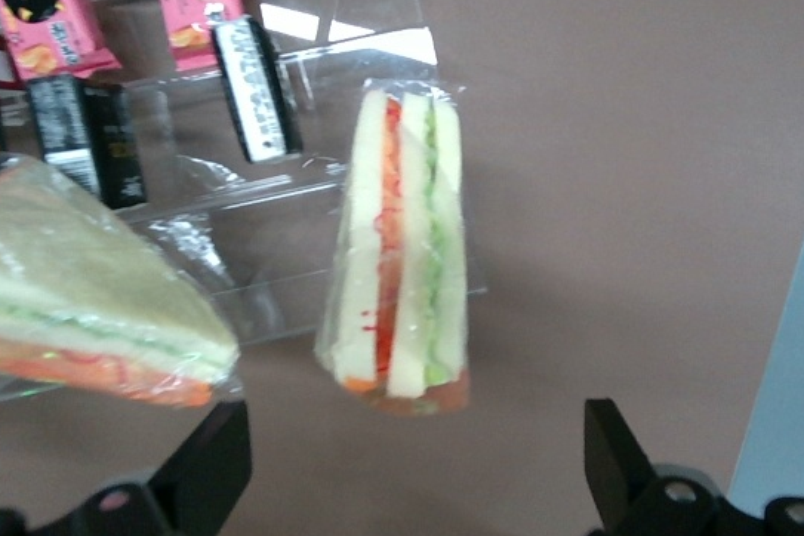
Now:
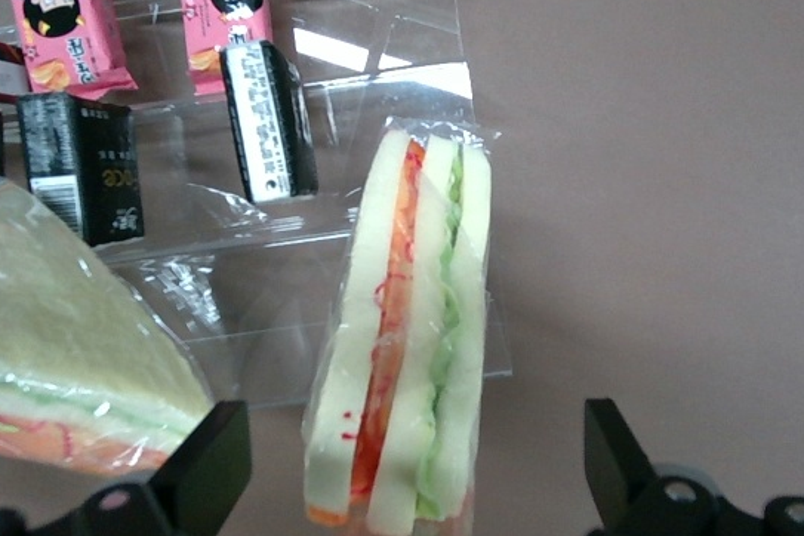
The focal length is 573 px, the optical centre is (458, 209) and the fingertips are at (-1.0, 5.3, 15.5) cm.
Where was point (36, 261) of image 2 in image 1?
[75, 222]
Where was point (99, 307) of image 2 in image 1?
[132, 259]
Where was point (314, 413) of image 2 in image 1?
[336, 317]
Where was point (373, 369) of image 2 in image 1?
[380, 279]
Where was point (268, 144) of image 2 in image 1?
[261, 109]
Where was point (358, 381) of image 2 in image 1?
[370, 288]
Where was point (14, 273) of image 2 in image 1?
[60, 232]
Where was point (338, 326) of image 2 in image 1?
[347, 250]
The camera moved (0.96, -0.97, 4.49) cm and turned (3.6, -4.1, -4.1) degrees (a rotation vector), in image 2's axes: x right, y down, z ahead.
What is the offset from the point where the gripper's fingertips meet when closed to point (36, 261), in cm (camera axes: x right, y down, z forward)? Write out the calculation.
Same point in image 1: (75, 222)
Lens distortion: small
Without the rotation = (75, 222) rotated by (-3.6, 4.1, 4.1) degrees = (130, 232)
Shift in x = 130 − 36 = 94 px
Pixels from centre = 130 − 458 = -328 px
Depth = (focal length × move right − pixels from centre × move ahead) ÷ shift = (573 × 0.96 − (-328) × 4.49) ÷ 94 = (550.08 − (-1472.72)) ÷ 94 = 2022.8 ÷ 94 = 21.5 cm
Right of the camera ≈ -16.1 cm
Down from the camera ≈ 2.0 cm
From the fingertips = (right, down, depth) − fingertips = (-16.1, 2.0, 21.5) − (-1.0, 5.3, 15.5) = (-15.1, -3.3, 6.0) cm
Would the fingertips close on that exact spot? no
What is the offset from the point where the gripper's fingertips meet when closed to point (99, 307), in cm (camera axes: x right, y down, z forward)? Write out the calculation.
Same point in image 1: (132, 259)
Lens distortion: small
Without the rotation = (132, 259) rotated by (-3.6, 4.1, 4.1) degrees = (179, 272)
Shift in x = 179 − 99 = 80 px
Pixels from centre = 179 − 458 = -279 px
Depth = (focal length × move right − pixels from centre × move ahead) ÷ shift = (573 × 0.96 − (-279) × 4.49) ÷ 80 = (550.08 − (-1252.71)) ÷ 80 = 1802.79 ÷ 80 = 22.5 cm
Right of the camera = (x − centre x) × depth ÷ focal length = (99 − 458) × 22.5 ÷ 573 = -14.1 cm
Down from the camera = (y − centre y) × depth ÷ focal length = (307 − 209) × 22.5 ÷ 573 = 3.8 cm
From the fingertips = (right, down, depth) − fingertips = (-14.1, 3.8, 22.5) − (-1.0, 5.3, 15.5) = (-13.1, -1.5, 7.0) cm
Would the fingertips close on that exact spot? no
